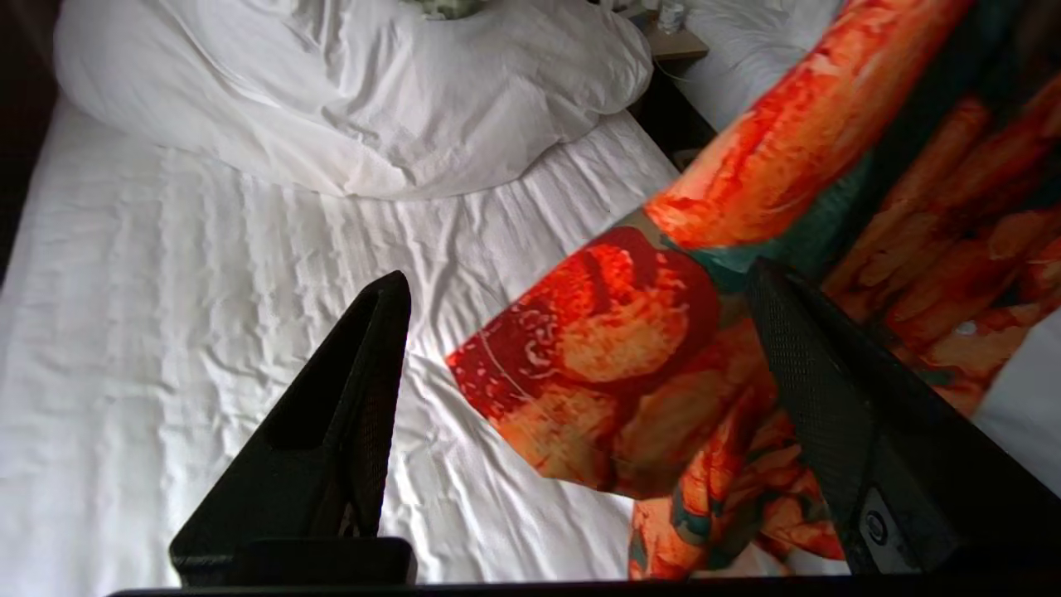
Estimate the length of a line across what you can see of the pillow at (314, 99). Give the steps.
Actual size ≈ 107.5 cm
Endpoints: (70, 99), (635, 99)
Apparent size = 635 - 70 = 565 px
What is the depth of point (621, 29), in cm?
115.5
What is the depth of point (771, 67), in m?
1.482
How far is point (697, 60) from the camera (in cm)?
170.4
